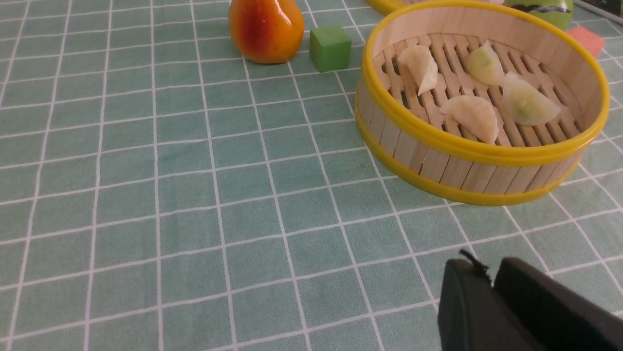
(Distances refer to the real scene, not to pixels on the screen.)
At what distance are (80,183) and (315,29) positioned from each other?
27.9 cm

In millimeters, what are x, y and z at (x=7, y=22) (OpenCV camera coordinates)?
(-364, -188, 520)

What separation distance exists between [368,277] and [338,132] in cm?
15.4

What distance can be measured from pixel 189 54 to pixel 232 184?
198 mm

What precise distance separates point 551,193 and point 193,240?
0.307 metres

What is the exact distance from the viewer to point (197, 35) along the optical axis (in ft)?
1.693

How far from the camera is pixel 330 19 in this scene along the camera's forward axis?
0.551 m

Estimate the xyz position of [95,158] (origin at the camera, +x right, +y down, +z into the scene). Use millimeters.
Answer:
(-194, -20, 391)

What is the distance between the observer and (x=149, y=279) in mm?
320

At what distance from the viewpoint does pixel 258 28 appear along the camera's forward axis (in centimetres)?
43.7

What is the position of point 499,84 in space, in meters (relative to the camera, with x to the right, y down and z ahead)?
(0.182, -0.095, 0.434)

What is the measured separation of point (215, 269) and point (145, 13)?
1.208 feet

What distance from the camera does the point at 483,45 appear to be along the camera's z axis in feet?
1.443

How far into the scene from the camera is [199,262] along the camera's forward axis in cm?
33.0

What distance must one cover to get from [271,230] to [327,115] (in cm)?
14.5

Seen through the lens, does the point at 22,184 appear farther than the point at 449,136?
Yes

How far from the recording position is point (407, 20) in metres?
0.457

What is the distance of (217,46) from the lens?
0.505 meters

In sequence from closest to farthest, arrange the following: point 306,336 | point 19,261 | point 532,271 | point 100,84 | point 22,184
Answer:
point 532,271 → point 306,336 → point 19,261 → point 22,184 → point 100,84

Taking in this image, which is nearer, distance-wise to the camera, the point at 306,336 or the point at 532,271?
the point at 532,271

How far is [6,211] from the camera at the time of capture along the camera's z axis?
0.352 metres

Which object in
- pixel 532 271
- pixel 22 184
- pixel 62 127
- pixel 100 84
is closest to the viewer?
pixel 532 271

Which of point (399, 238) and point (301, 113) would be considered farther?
point (301, 113)
